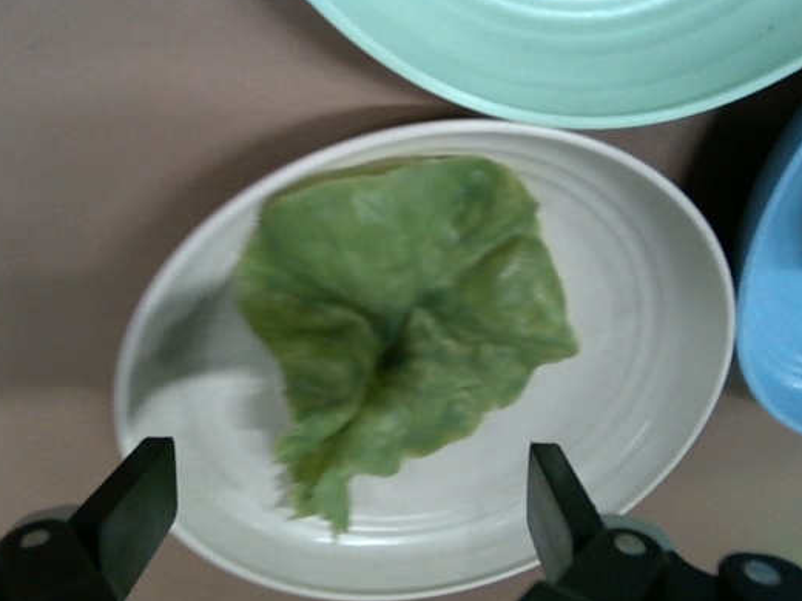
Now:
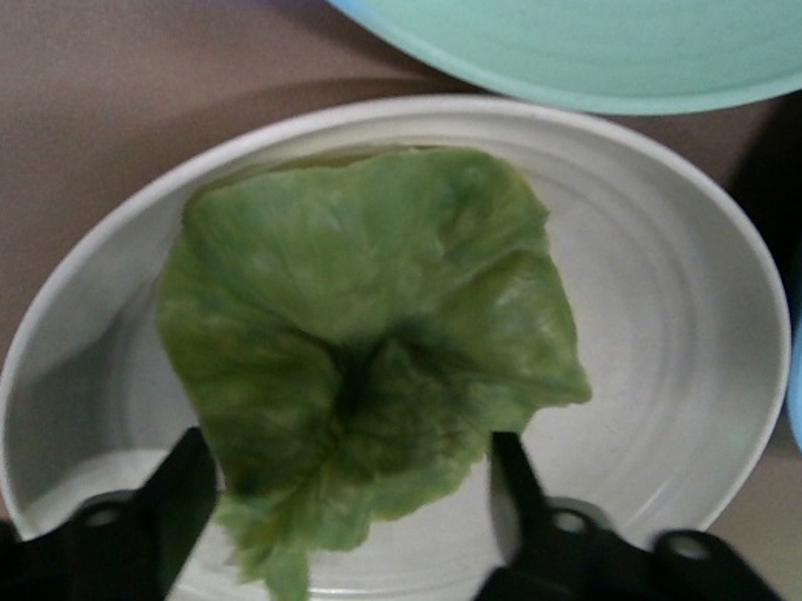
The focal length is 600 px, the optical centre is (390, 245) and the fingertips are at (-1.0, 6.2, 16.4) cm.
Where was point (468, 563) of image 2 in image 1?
[484, 502]
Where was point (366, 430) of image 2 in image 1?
[399, 382]
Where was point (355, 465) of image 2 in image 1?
[391, 410]
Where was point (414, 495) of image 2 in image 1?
[438, 436]
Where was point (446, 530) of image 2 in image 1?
[466, 472]
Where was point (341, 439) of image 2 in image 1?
[378, 390]
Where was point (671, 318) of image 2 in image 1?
[642, 286]
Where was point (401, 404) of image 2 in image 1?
[426, 362]
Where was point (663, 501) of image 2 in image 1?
[645, 441]
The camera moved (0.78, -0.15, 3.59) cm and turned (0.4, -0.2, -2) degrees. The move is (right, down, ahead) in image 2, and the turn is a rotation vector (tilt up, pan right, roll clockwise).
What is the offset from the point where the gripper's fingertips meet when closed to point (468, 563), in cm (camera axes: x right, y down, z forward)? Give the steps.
In image 1: (484, 502)
Lens distortion: small
With the camera's turn undone = (484, 502) rotated by (-0.4, 0.2, 2) degrees = (477, 510)
Parallax in y = 510 - 563 = -53 px
Pixels from centre = 510 - 245 = 265 px
Depth = (focal length × move down - pixels from centre × move ahead) / parallax = (600 × (-0.15) - 265 × 3.59) / (-53) = (-90 - 951.35) / (-53) = -1041.35 / (-53) = 19.6 cm
Right of the camera = (x - centre x) × depth / focal length = (468 - 390) × 19.6 / 600 = 2.5 cm
Down from the camera = (y - centre y) × depth / focal length = (563 - 245) × 19.6 / 600 = 10.4 cm
From the fingertips = (right, down, depth) - fingertips = (2.5, 10.4, 19.6) - (-1.0, 6.2, 16.4) = (3.5, 4.2, 3.2) cm
Would closing now pinch that exact spot? no
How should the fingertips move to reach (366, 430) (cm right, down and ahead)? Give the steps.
In image 1: (399, 382)
Lens distortion: small
With the camera's turn undone = (399, 382) rotated by (-0.4, 0.2, 2) degrees = (396, 387)
Parallax in y = 387 - 430 = -43 px
Pixels from centre = 387 - 245 = 142 px
Depth = (focal length × move down - pixels from centre × move ahead) / parallax = (600 × (-0.15) - 142 × 3.59) / (-43) = (-90 - 509.78) / (-43) = -599.78 / (-43) = 13.9 cm
Right of the camera = (x - centre x) × depth / focal length = (366 - 390) × 13.9 / 600 = -0.6 cm
Down from the camera = (y - centre y) × depth / focal length = (430 - 245) × 13.9 / 600 = 4.3 cm
From the fingertips = (right, down, depth) - fingertips = (-0.6, 4.3, 13.9) - (-1.0, 6.2, 16.4) = (0.4, -1.9, -2.5) cm
Would closing now pinch that exact spot? no
